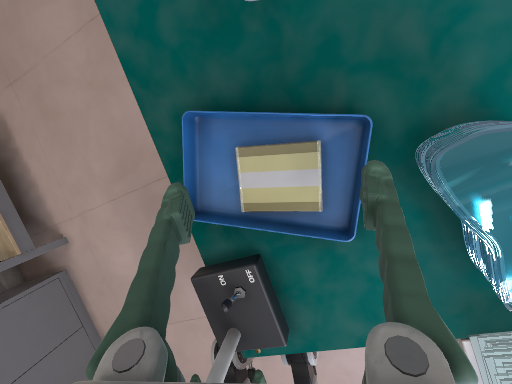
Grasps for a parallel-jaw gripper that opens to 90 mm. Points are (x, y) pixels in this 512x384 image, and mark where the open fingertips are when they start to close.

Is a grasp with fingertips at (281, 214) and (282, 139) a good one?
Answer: Yes

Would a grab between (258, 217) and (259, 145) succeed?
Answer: No

